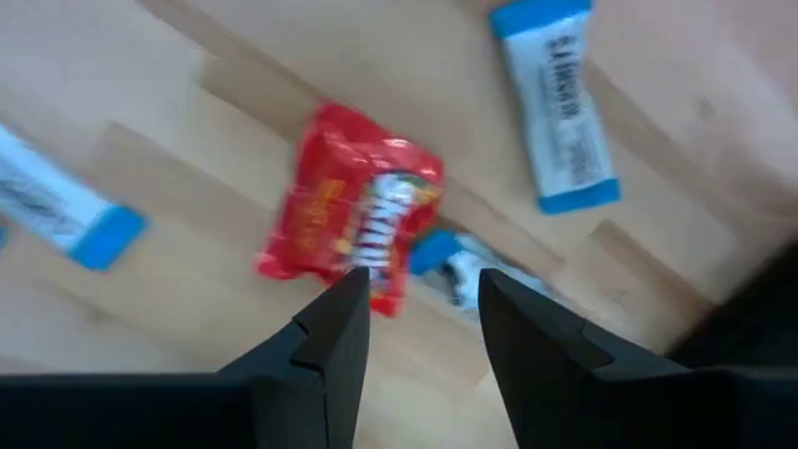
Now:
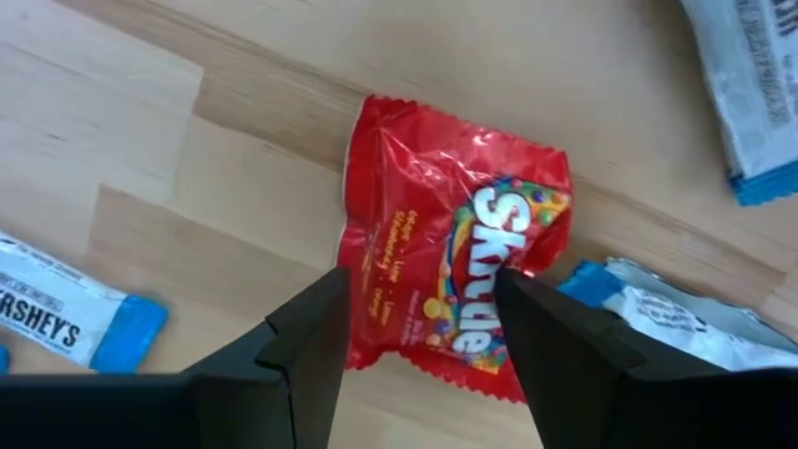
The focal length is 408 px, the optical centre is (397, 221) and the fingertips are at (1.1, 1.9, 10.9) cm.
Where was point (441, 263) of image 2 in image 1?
[353, 217]
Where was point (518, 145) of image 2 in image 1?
[416, 151]
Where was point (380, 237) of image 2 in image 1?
[315, 194]
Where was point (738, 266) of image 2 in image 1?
[537, 250]
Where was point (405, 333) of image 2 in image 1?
[322, 260]
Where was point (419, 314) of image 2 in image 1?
[334, 249]
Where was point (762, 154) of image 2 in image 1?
[553, 183]
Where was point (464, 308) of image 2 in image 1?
[364, 250]
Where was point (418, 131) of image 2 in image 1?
[353, 129]
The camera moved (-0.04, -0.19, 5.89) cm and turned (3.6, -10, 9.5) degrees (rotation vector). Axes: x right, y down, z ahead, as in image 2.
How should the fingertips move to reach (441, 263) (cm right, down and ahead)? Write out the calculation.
Match in image 1: (353, 217)
Lens distortion: small
Corrected for the turn = (353, 217) rotated by (-3.6, 10, -9.5) degrees = (426, 244)
Disparity in y = 244 - 263 = -19 px
Pixels from centre = 244 - 221 = 23 px
Depth = (focal length × move down - pixels from centre × move ahead) / disparity = (408 × (-0.19) - 23 × 5.89) / (-19) = (-77.52 - 135.47) / (-19) = -212.99 / (-19) = 11.2 cm
Right of the camera = (x - centre x) × depth / focal length = (441 - 397) × 11.2 / 408 = 1.2 cm
Down from the camera = (y - centre y) × depth / focal length = (263 - 221) × 11.2 / 408 = 1.2 cm
From the fingertips = (right, down, depth) - fingertips = (1.2, 1.2, 11.2) - (1.1, 1.9, 10.9) = (0.1, -0.7, 0.3) cm
Between the fingers? maybe
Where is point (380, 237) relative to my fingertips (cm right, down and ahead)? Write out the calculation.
Match in image 1: (315, 194)
Lens distortion: small
Corrected for the turn = (315, 194) rotated by (-3.6, 10, -9.5) degrees = (386, 228)
Disparity in y = 228 - 237 = -9 px, too small to triangulate
Depth ≈ 11.0 cm
Right of the camera = (x - centre x) × depth / focal length = (380 - 397) × 11.0 / 408 = -0.5 cm
Down from the camera = (y - centre y) × depth / focal length = (237 - 221) × 11.0 / 408 = 0.4 cm
From the fingertips = (right, down, depth) - fingertips = (-0.5, 0.4, 11.0) - (1.1, 1.9, 10.9) = (-1.6, -1.5, 0.1) cm
Between the fingers? maybe
